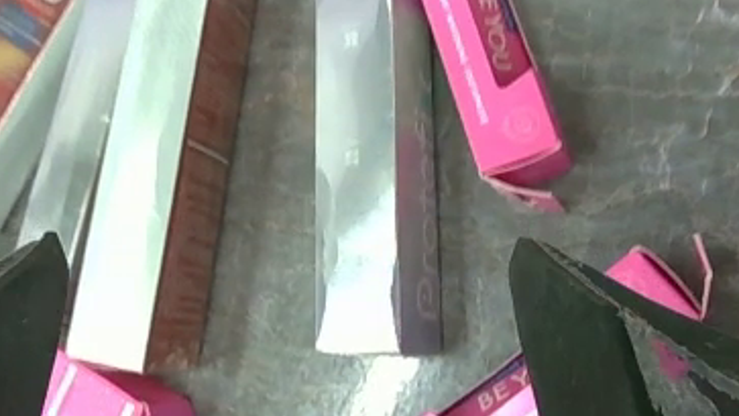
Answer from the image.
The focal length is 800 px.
**Question:** Suppose the image is mirrored across its vertical midline. Is the hot pink carton at pixel (497, 86) then left or right of centre?
**Answer:** Left.

**Question:** Because of the hot pink carton at pixel (497, 86), which side of the frame is the safe lane, left or right?
**Answer:** Left.

